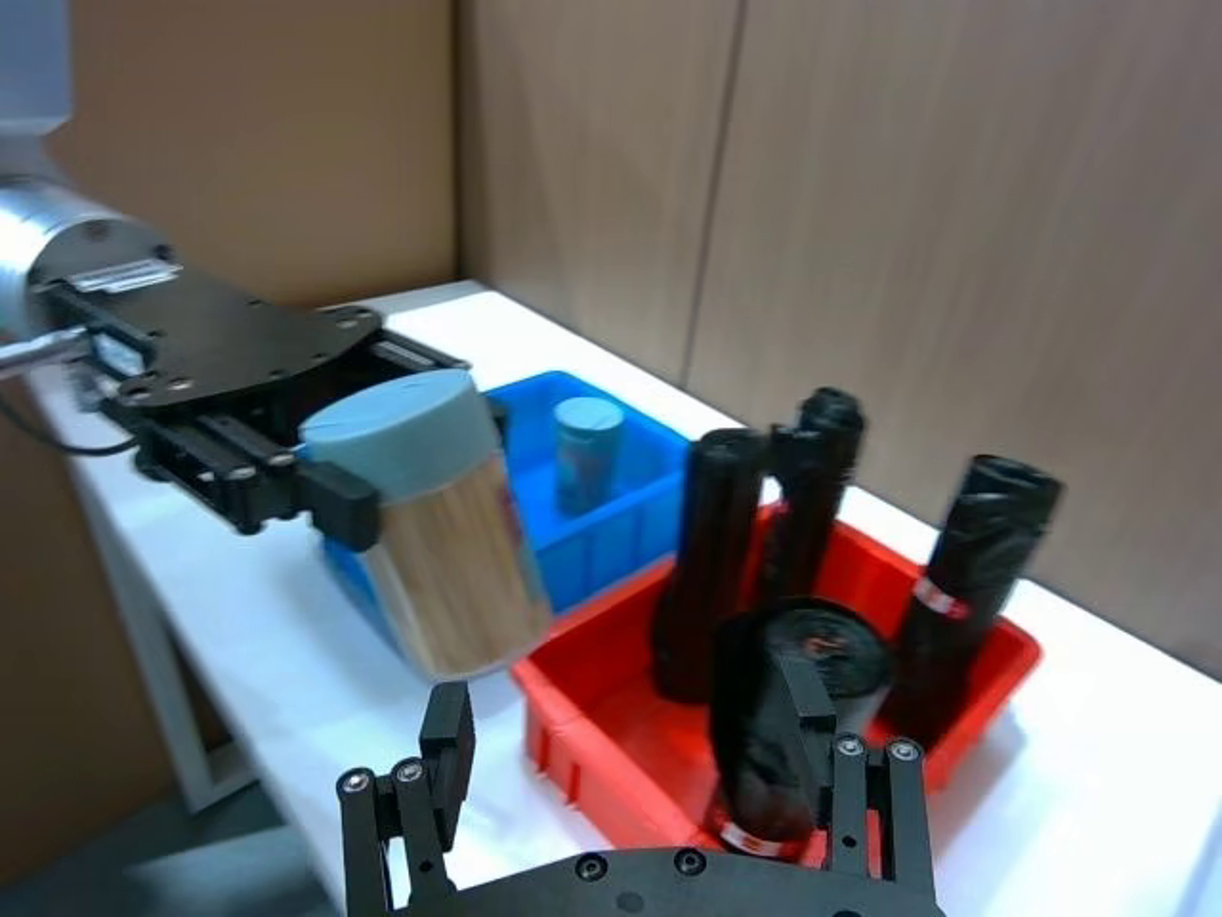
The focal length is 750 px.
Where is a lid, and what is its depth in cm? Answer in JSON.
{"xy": [409, 434], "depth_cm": 18.7}
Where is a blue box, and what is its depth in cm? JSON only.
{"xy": [587, 553], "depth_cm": 47.6}
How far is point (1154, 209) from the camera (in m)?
0.441
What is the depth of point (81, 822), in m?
0.938
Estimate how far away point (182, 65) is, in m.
0.667
